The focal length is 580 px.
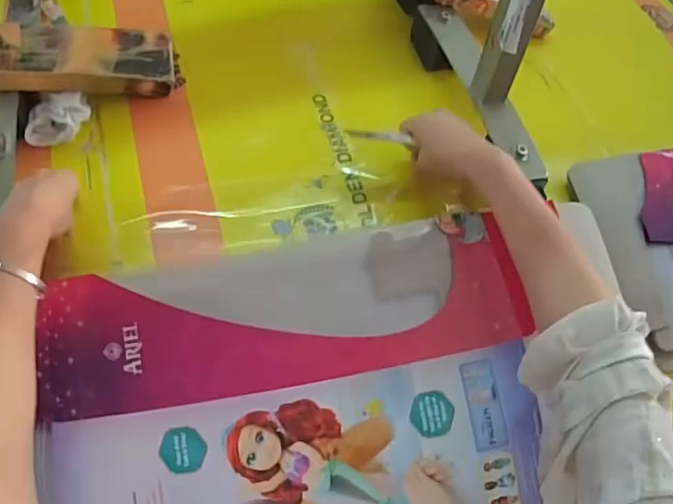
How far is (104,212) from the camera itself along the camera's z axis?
0.54m

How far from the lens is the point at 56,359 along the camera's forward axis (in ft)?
1.33

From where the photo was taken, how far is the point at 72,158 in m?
0.57

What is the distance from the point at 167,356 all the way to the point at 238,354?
5.5 centimetres

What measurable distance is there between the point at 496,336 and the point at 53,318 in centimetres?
36.0

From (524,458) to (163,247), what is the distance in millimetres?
374

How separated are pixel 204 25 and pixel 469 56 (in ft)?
1.08

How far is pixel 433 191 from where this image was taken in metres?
0.58

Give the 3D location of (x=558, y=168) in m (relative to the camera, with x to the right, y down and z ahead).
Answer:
(0.273, -0.103, 0.657)

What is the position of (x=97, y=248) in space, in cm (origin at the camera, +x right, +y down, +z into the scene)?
(-22.7, -0.5, 51.5)

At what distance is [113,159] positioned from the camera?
22.50 inches

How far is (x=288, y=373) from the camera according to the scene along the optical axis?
1.402 ft

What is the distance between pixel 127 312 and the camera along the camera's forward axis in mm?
432

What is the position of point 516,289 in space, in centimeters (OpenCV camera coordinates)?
(15.6, 3.0, 47.6)

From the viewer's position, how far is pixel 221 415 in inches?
16.04

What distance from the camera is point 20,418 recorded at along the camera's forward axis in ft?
0.99

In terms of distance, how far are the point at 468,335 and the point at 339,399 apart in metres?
0.12
